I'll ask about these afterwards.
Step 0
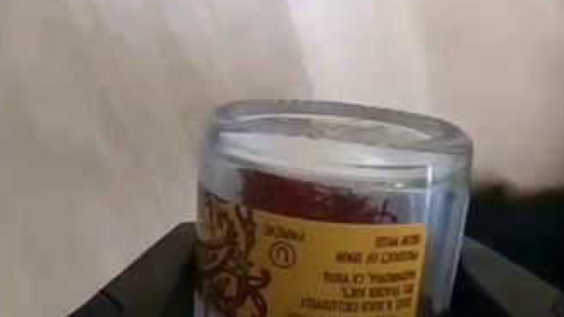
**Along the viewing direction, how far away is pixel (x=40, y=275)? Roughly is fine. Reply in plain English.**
It's 19 centimeters away.

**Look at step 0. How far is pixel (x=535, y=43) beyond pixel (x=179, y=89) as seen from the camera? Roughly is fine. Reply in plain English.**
Roughly 3 centimeters.

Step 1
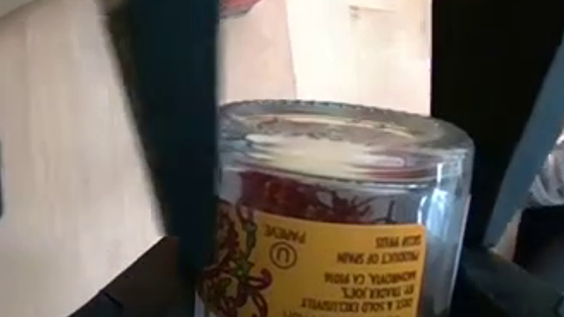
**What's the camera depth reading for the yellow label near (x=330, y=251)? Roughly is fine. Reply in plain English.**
7 centimeters from the camera.

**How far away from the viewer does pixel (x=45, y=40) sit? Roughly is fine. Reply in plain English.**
Pixel (x=45, y=40) sits about 24 centimeters away.

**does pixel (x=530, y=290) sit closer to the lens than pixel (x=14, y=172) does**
Yes

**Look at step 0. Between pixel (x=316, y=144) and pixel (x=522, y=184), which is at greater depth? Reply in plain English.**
Pixel (x=522, y=184) is the more distant one.

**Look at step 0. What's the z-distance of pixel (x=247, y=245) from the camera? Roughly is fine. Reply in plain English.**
Its depth is about 7 centimeters.

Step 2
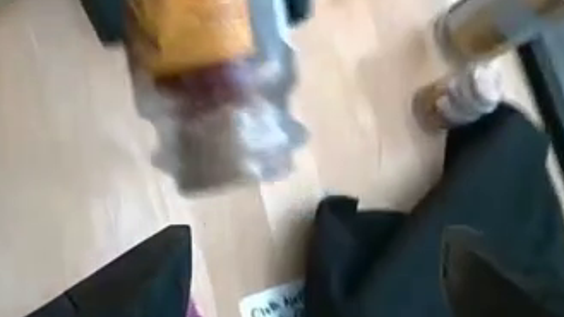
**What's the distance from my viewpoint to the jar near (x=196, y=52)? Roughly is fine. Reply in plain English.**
The camera is 12 centimeters from the jar near (x=196, y=52).

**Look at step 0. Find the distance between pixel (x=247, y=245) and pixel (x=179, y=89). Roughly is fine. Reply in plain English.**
It comes to 13 centimeters.

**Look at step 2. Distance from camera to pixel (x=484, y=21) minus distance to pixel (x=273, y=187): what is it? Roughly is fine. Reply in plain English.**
About 8 centimeters.

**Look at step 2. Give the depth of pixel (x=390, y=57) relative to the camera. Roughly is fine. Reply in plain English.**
The depth is 45 centimeters.

